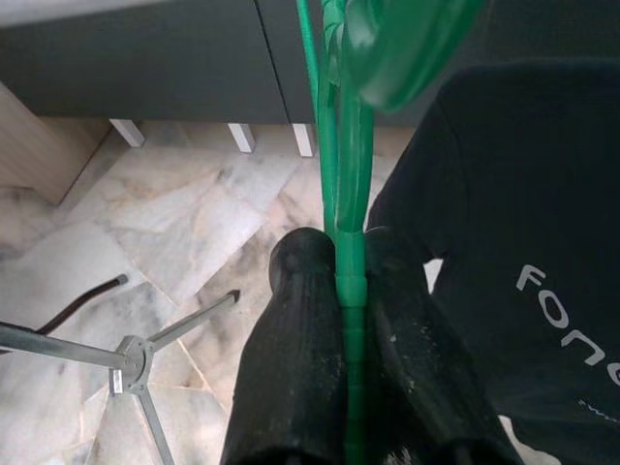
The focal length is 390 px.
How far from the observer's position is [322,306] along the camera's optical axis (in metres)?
0.068

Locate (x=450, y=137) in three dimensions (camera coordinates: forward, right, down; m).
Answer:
(0.267, 0.101, -0.069)

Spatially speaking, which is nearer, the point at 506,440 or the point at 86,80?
the point at 506,440

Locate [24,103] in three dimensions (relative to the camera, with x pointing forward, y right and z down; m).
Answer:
(1.032, -0.758, -0.357)

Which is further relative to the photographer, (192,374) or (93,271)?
(93,271)

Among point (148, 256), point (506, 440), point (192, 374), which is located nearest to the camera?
point (506, 440)

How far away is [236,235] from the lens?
1001 mm

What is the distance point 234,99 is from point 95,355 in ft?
1.915

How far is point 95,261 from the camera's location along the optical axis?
3.460ft

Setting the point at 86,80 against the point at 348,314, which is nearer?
the point at 348,314

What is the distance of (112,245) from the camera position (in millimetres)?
1070

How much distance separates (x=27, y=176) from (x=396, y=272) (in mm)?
1300

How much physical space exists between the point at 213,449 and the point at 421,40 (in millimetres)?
849

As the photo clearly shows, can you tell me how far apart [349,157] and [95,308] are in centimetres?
107.9

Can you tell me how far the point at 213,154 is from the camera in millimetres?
1167

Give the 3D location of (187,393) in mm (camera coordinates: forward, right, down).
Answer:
(824, -255, 339)

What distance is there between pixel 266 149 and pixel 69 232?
2.064 feet

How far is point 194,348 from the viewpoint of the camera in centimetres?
86.9

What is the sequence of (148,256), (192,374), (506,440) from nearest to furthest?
(506,440) → (192,374) → (148,256)

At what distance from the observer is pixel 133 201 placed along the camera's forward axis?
114.2 cm

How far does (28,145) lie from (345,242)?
1.293m

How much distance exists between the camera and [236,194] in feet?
3.512

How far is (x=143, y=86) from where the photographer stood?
875 mm
